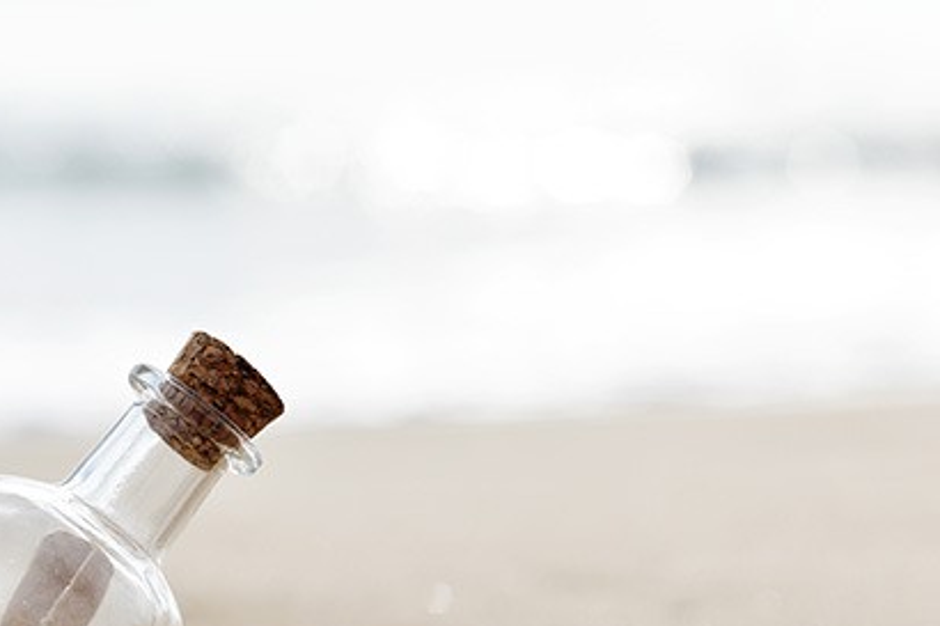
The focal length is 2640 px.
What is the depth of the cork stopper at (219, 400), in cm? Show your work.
Edge pixels: (165, 370), (248, 453)
Actual span ≈ 2.2 cm
Span in the image = √((248 - 165)² + (453 - 370)²) = 117 px
Distance from the camera = focal length · actual span / span in the image = 2640 · 2.2 / 117 = 49.6 cm
